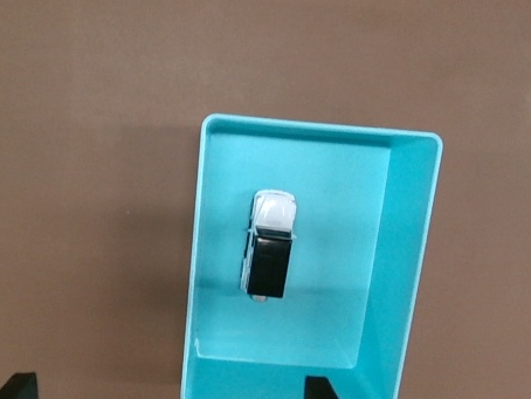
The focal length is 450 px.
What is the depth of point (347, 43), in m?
0.523
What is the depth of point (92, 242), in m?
0.565
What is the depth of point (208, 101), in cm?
53.4
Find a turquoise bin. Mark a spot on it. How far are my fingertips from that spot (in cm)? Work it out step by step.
Where the fingertips would meet: at (175, 387), depth ~ 16.4 cm
Turquoise bin: at (361, 183), depth ~ 55.3 cm
Ahead = object depth - fingertip depth = 55.3 - 16.4 = 38.9 cm
Right of the fingertips ~ 20.3 cm
Down from the fingertips ~ -10.9 cm
Total distance = sqrt(ahead**2 + right**2 + down**2) = sqrt(38.9**2 + 20.3**2 + (-10.9)**2) = 45.2 cm
